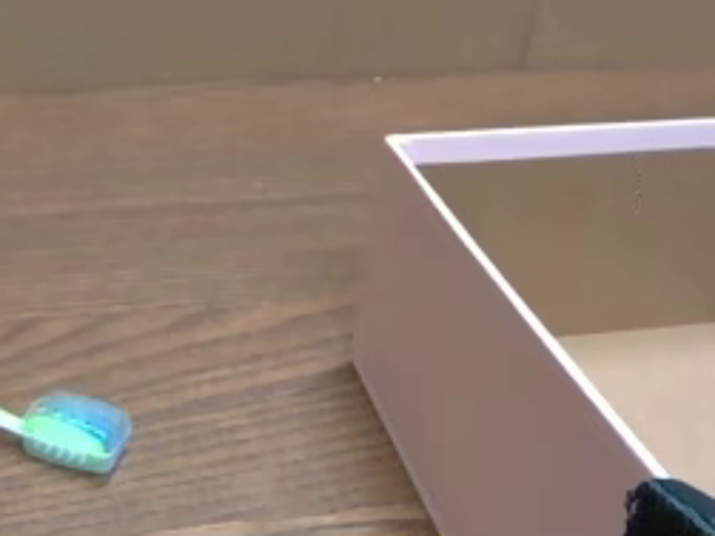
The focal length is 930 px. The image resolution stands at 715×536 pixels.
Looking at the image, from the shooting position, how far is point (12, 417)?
13.33 inches

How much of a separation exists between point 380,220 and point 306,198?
0.164 m

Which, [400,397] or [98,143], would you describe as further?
[98,143]

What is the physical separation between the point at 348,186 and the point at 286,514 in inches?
9.29

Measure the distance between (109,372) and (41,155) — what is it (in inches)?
7.68

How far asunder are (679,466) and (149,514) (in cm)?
19.5

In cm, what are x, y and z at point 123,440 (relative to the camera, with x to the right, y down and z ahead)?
(-8.4, 6.2, 32.7)

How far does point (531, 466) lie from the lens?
25.8 centimetres

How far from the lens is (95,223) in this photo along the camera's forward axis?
0.456 metres

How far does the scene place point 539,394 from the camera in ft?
0.817

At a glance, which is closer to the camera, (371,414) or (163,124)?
(371,414)

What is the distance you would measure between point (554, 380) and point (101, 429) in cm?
16.2

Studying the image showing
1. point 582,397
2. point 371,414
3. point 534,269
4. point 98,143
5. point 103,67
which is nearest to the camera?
point 582,397

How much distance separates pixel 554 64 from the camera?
70.8 centimetres

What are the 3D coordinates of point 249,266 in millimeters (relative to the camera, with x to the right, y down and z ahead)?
(-52, -1, 443)

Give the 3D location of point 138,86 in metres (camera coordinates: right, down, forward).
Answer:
(-0.146, -0.121, 0.600)

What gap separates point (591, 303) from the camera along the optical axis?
16.73 inches

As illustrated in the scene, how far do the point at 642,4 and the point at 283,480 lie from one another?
510 millimetres

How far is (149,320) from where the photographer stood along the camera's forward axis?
1.308 ft

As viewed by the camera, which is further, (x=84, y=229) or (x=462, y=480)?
(x=84, y=229)

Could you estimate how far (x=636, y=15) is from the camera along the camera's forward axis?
2.327 feet

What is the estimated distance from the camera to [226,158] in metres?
0.533

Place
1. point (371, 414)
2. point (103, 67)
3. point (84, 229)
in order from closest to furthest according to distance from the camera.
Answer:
1. point (371, 414)
2. point (84, 229)
3. point (103, 67)
